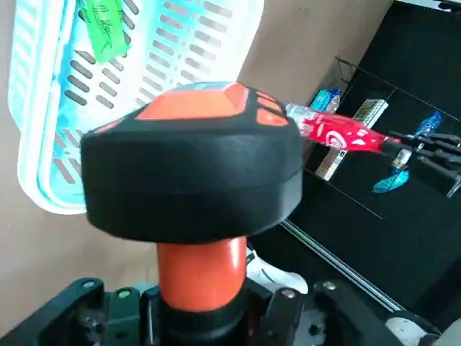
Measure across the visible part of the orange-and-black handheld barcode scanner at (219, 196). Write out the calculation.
Physical size ≈ 5.1 cm
Opposite edges: (148, 241), (301, 146)
Size in pixels = sqrt((301 - 148)^2 + (241 - 146)^2) = 180 px
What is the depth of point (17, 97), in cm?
33.1
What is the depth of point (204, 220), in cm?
7.1
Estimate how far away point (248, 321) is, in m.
0.112
